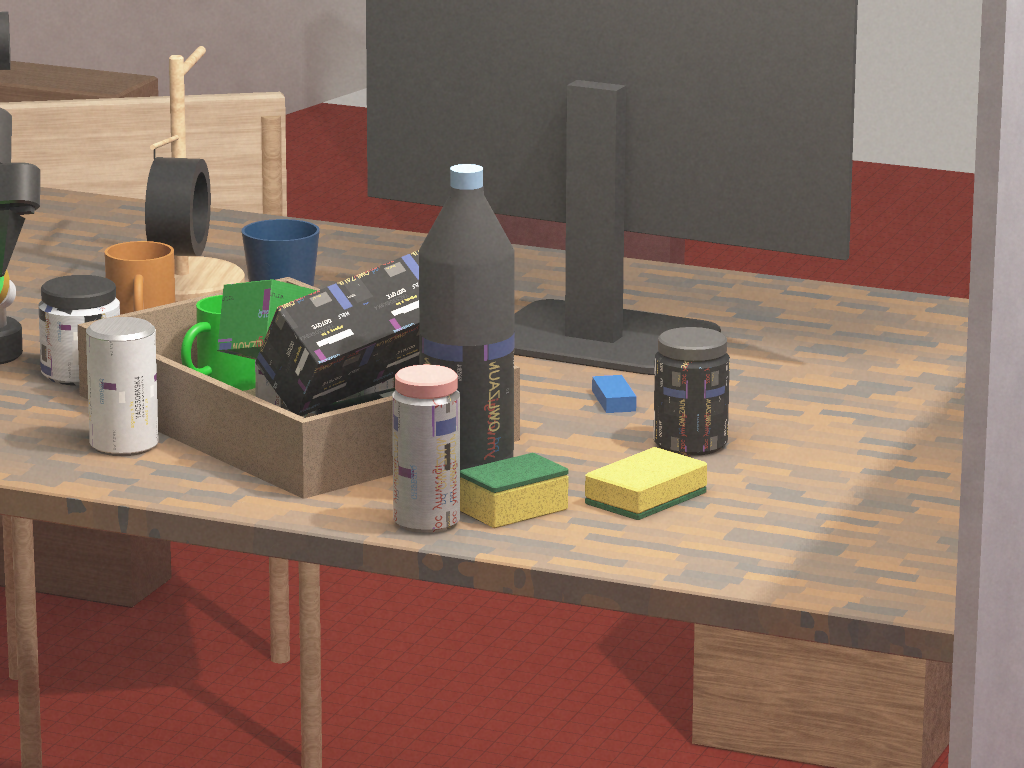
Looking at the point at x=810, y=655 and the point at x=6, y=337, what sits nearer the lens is the point at x=6, y=337.
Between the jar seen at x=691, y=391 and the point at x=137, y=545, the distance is 2.23 m.
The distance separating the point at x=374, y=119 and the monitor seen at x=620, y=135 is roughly 0.29 m.
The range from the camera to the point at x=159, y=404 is 3.68 m.
